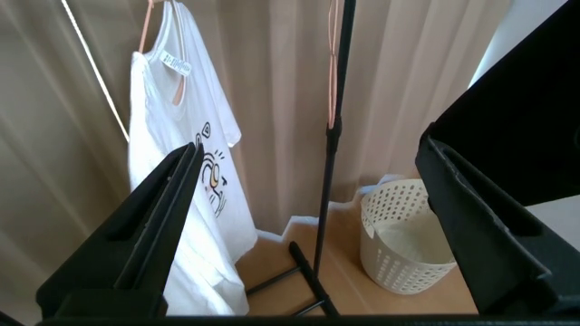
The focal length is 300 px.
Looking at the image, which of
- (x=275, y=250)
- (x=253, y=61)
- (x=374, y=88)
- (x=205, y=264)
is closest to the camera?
(x=205, y=264)

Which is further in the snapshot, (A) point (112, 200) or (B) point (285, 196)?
(B) point (285, 196)

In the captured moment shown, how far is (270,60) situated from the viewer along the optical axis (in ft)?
2.544

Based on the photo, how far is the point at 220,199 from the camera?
2.382 ft

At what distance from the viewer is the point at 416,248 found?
4.189 ft

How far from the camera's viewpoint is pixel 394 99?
1.083 metres

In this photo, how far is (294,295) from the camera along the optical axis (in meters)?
1.194

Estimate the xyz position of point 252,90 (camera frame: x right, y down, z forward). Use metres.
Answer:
(-0.102, -0.203, 0.830)

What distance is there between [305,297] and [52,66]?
3.617 ft

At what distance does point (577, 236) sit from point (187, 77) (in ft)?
4.659

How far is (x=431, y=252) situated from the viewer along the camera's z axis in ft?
4.038

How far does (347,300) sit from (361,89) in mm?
833

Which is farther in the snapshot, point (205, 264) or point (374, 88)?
point (374, 88)

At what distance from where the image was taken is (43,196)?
0.747 meters

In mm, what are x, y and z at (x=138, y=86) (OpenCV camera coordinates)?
(-171, -86, 332)

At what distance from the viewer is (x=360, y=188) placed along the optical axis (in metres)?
1.453

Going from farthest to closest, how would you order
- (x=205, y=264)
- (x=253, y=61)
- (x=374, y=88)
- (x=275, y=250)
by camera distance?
1. (x=275, y=250)
2. (x=374, y=88)
3. (x=253, y=61)
4. (x=205, y=264)

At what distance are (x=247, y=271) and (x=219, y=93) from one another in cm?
85.1

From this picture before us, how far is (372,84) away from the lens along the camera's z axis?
0.993 meters

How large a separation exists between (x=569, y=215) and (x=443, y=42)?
79.6 cm

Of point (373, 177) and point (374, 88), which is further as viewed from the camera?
point (373, 177)

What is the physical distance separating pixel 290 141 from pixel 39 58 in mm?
695

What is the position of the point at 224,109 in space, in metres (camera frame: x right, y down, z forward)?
(-0.157, -0.130, 0.719)
